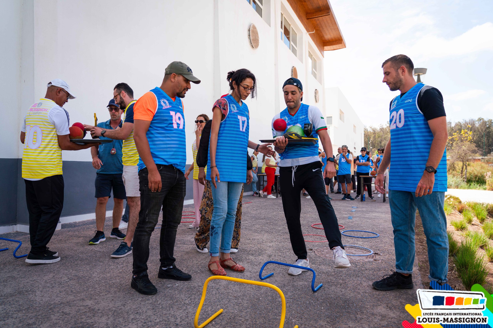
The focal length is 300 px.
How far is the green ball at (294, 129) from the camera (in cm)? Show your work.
Edge pixels: (286, 130), (304, 135)
Physical size ≈ 18.3 cm
Size in the image = √((304 - 286)² + (135 - 130)²) = 19 px
Distance = focal length × physical size / size in the image = 300 × 18.3 / 19 = 288.9 cm
